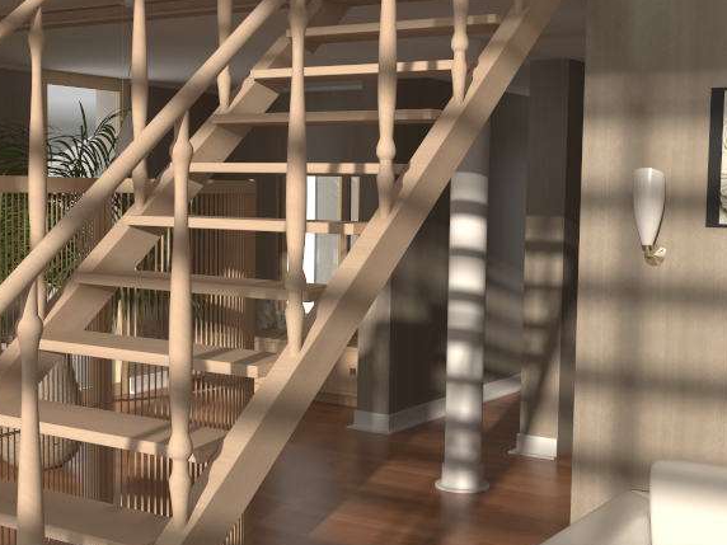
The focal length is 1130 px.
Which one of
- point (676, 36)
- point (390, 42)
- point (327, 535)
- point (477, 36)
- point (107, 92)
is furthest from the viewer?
point (107, 92)

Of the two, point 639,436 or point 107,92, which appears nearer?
point 639,436

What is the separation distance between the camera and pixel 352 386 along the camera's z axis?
27.0 feet

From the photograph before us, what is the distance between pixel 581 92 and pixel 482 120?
3.48 m

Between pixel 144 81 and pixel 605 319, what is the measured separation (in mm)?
1907

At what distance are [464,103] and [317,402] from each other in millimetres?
5293

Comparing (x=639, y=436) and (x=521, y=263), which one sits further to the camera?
(x=521, y=263)

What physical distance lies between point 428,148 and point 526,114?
5.88 metres

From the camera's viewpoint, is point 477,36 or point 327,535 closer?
point 327,535

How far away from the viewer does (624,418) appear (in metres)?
4.23

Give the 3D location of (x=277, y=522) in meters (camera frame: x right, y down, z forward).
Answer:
(-0.41, 1.21, 5.44)

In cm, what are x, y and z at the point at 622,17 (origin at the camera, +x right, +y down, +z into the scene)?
(95, -94, 415)

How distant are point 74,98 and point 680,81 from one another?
5224mm

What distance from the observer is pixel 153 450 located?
2.67 m

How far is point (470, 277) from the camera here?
5985 millimetres

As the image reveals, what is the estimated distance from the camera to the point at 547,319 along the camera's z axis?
6.82 metres

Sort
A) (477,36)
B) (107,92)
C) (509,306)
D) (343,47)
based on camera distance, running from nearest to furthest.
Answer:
(477,36)
(343,47)
(107,92)
(509,306)

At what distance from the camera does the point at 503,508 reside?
574 centimetres

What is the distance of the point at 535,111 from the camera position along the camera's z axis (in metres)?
6.78

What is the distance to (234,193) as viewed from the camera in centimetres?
425

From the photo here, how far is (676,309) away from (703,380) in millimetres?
272

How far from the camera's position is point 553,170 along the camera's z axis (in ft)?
22.1

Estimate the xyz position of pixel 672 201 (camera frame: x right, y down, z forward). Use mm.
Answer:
(1122, -258, 4083)
